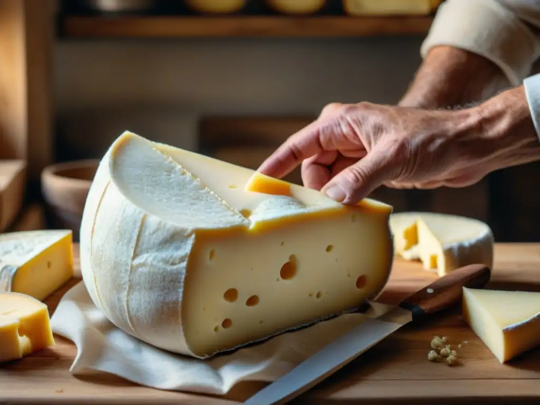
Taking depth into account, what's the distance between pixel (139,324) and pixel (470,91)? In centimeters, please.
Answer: 51.5 centimetres
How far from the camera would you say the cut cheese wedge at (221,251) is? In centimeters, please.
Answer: 86.4 centimetres
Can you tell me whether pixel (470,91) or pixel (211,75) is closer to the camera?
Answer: Pixel (470,91)
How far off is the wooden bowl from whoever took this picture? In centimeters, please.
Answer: 117.7 centimetres
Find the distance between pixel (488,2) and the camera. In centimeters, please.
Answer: 117.0 centimetres
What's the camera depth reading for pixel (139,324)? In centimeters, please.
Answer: 87.2 centimetres
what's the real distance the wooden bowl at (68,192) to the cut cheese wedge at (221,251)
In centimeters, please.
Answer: 36.7 centimetres
